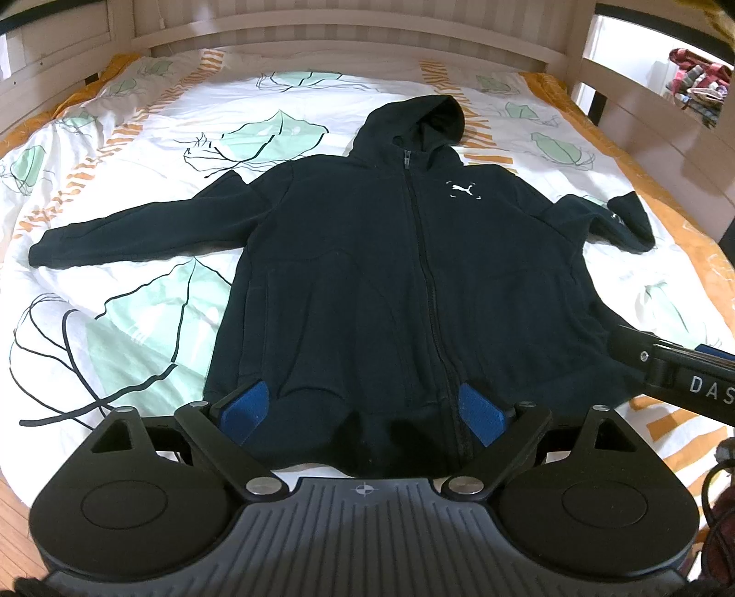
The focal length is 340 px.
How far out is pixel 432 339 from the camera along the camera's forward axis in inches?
11.44

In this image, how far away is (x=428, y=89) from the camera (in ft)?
2.705

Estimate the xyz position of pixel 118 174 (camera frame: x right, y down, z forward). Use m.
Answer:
(-0.449, -0.247, 0.472)

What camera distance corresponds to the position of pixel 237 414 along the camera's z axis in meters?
0.105

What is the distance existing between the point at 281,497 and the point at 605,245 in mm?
533

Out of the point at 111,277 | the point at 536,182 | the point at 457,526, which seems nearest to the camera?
the point at 457,526

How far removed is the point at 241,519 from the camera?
1.98 inches

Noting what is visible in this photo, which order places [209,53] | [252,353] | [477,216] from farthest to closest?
[209,53], [477,216], [252,353]

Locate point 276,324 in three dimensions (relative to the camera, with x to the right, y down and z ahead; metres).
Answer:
(-0.073, 0.013, 0.279)

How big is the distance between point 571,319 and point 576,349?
0.130ft

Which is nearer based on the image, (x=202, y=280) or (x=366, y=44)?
(x=202, y=280)

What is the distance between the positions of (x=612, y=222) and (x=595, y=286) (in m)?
0.152

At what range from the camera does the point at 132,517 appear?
1.70 inches

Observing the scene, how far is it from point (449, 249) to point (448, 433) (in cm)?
21.4

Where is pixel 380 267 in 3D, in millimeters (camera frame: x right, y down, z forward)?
(17, -42, 345)

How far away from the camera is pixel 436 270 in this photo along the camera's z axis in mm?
349

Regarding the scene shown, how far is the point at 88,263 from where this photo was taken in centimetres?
33.3

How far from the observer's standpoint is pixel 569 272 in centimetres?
35.9

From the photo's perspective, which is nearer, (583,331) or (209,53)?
(583,331)

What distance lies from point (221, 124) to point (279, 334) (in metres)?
0.599

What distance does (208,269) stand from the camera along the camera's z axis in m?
0.346

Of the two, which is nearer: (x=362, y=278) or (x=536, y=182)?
(x=362, y=278)

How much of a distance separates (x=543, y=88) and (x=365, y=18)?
0.692 metres
